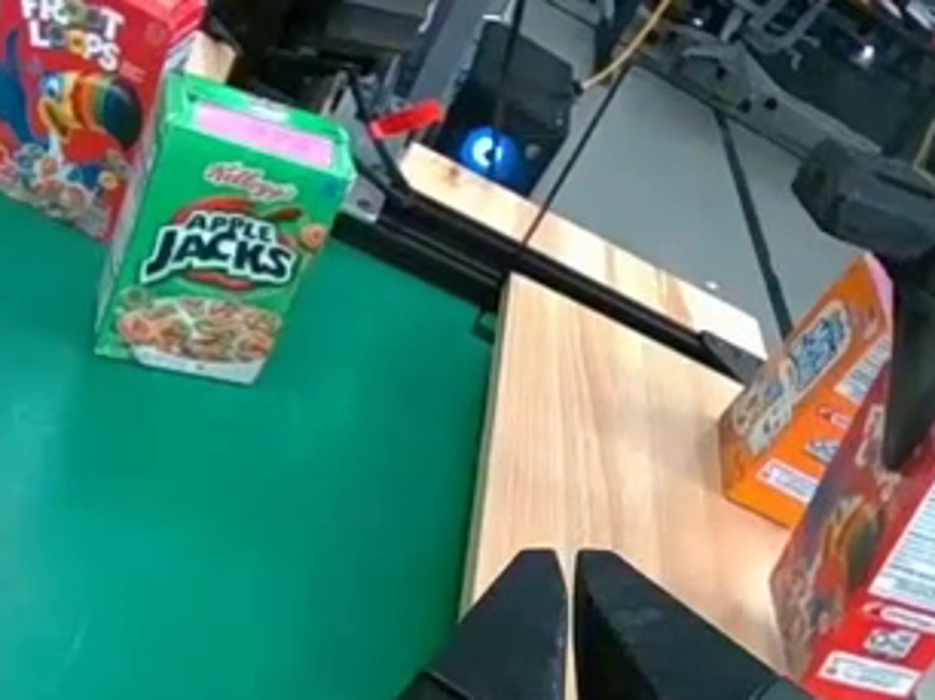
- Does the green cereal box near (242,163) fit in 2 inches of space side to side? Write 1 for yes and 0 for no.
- 0
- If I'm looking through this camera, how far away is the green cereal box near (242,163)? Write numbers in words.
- Fifteen inches.
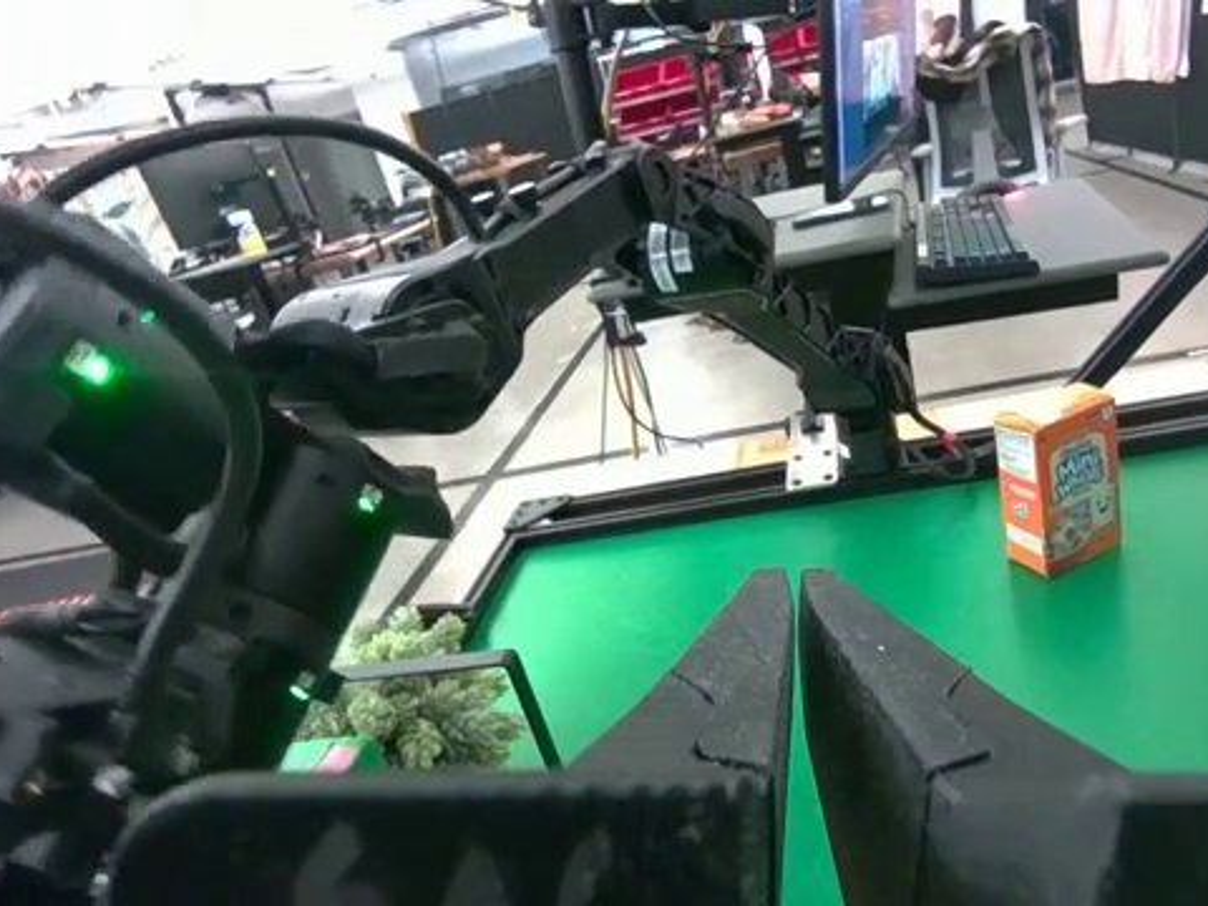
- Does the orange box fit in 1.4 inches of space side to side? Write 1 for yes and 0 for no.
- 0
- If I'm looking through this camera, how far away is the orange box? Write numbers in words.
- Twenty-two inches.
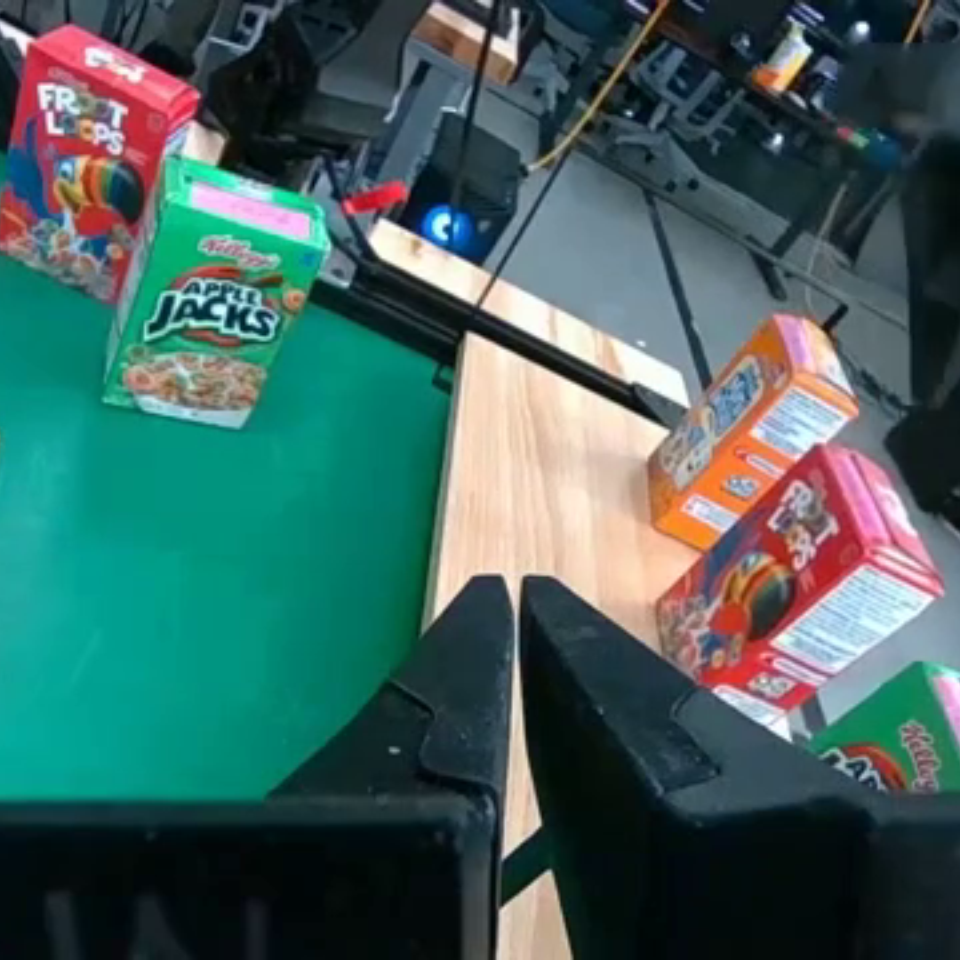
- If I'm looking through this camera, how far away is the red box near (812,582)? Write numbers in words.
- Fourteen inches.
